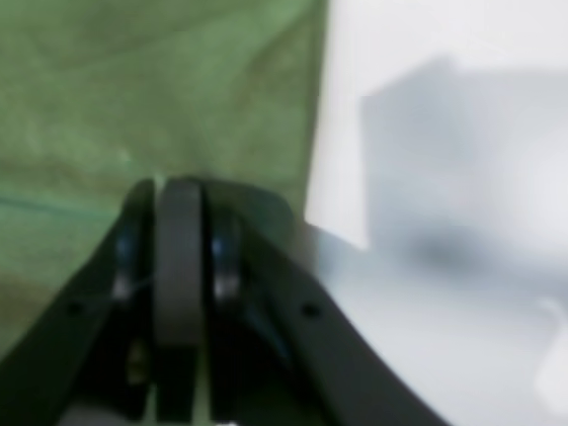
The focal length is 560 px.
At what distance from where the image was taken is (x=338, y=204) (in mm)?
125

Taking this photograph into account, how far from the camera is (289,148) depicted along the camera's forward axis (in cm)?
12.2

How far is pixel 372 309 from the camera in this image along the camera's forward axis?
13.0 cm

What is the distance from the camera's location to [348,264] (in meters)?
0.13

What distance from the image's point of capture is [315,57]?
0.12 metres

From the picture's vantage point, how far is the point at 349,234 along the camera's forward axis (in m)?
0.13

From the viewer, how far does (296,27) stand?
11.8 centimetres

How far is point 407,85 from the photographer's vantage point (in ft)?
0.38
